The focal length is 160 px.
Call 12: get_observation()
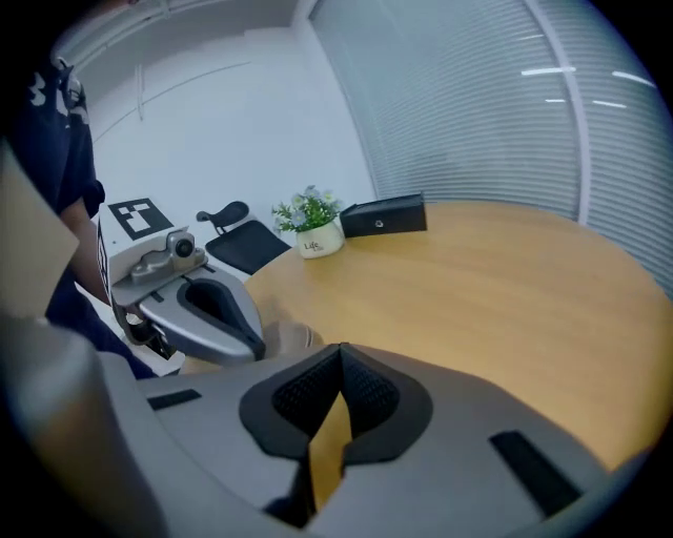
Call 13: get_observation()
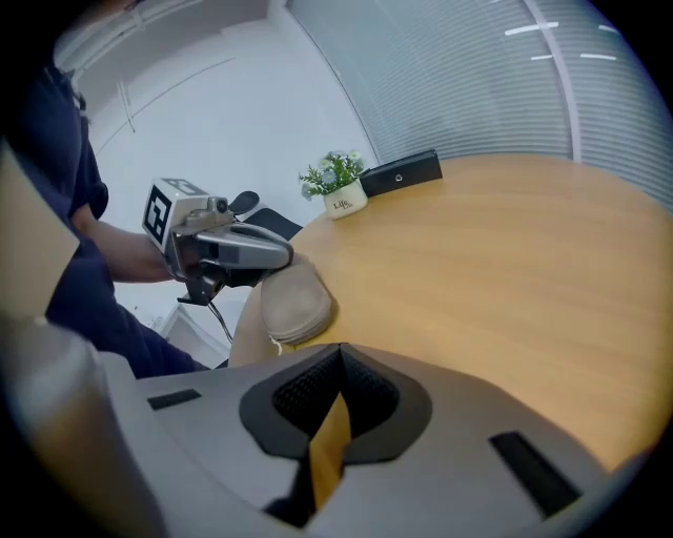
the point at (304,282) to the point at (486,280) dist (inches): 7.0
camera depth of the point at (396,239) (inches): 9.1
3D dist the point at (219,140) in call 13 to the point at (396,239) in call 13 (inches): 52.0
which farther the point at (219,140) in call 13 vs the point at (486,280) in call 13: point at (219,140) in call 13
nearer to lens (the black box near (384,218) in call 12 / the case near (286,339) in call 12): case
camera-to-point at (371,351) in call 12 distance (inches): 3.8
